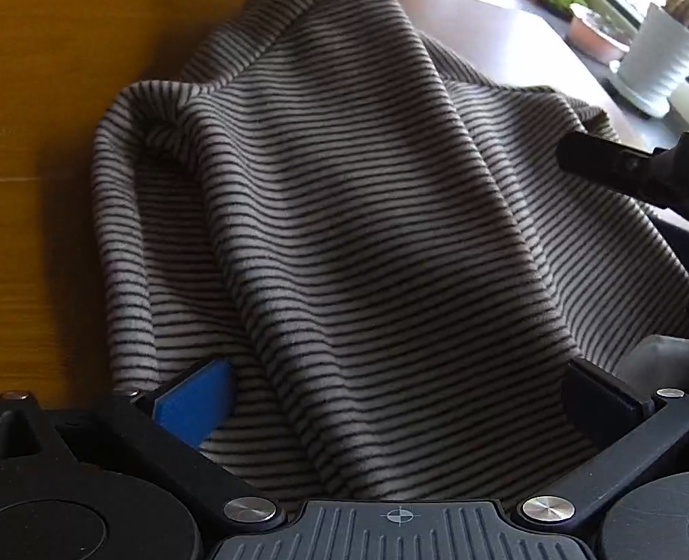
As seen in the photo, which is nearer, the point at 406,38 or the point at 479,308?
the point at 479,308

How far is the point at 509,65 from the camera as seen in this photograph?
0.359 meters

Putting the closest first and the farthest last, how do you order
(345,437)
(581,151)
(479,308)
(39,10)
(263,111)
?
(345,437) < (479,308) < (581,151) < (263,111) < (39,10)

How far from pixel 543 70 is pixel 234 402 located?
37.1 centimetres

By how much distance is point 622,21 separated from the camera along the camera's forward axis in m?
2.009

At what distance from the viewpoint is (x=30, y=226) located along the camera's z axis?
171 mm

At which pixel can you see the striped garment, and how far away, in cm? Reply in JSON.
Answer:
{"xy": [343, 199], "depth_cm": 18.4}

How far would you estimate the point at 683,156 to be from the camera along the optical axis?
138 millimetres

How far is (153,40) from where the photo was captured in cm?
25.5

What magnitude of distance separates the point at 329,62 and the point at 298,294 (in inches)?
4.71

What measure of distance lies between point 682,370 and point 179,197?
0.623 feet

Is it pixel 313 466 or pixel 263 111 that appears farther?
pixel 263 111

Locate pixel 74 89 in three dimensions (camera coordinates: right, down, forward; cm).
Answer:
(-13.9, -9.2, 21.7)

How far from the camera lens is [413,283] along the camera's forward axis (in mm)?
162

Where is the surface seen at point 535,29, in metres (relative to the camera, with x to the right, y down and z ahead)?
(0.186, -0.248, 0.435)

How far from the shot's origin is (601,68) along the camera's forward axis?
1854mm

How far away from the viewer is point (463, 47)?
1.160 feet

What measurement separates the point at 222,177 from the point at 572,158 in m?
0.133
